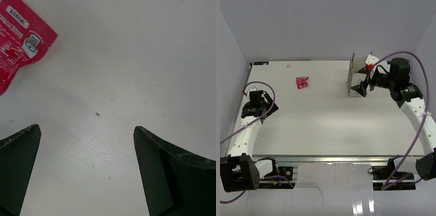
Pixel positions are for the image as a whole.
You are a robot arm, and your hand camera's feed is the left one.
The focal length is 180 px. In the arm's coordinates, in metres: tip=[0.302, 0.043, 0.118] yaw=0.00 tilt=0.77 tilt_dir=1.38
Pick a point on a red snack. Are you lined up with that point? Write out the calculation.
Red snack: at (3, 42)
Going straight down, the gripper lands at: (75, 111)
Error right in the picture ≈ -0.087 m
Error up in the picture ≈ 0.087 m
Picture right, in the arm's axes = (cos(yaw), sin(yaw)) = (cos(0.00), sin(0.00)) = (1.000, 0.000)
Picture up, in the arm's axes = (-sin(yaw), cos(yaw)) = (0.000, 1.000)
Move = error right × picture right + error up × picture up = -0.087 × (1.000, 0.000) + 0.087 × (0.000, 1.000) = (-0.087, 0.087) m
New position = tip + move = (0.302, 0.043) + (-0.087, 0.087) = (0.215, 0.130) m
Distance to move = √((-0.087)² + 0.087²) = 0.123 m
Lined up (within 0.02 m)? 0.123 ≥ 0.02, so no
